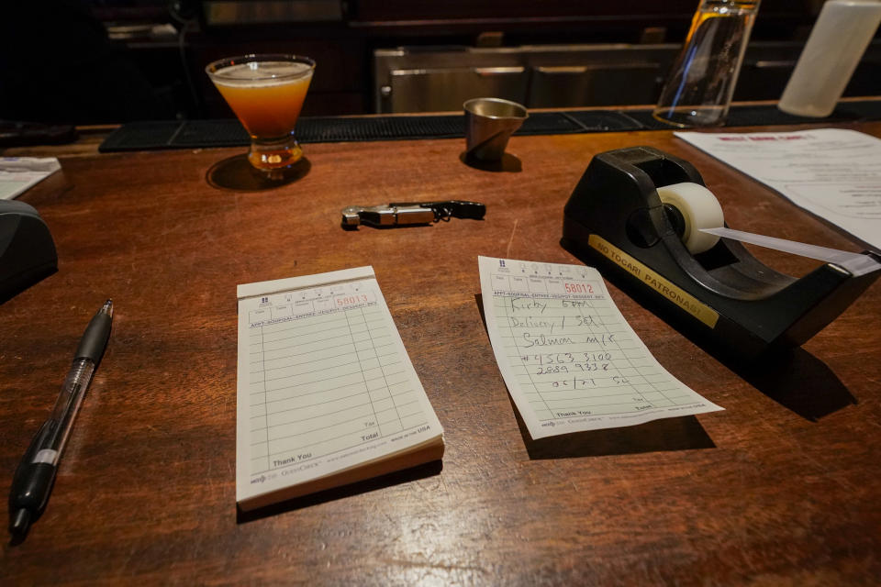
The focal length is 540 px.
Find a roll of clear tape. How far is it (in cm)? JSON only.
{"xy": [695, 213], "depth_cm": 33.6}
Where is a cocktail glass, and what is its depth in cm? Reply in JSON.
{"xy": [266, 104], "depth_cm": 46.0}
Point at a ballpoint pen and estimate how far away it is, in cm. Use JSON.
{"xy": [57, 428], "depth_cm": 25.6}
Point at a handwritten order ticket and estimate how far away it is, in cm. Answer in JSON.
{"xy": [574, 352], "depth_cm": 31.0}
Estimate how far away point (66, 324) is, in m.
0.325
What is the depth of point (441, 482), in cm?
24.7
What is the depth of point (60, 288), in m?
0.355
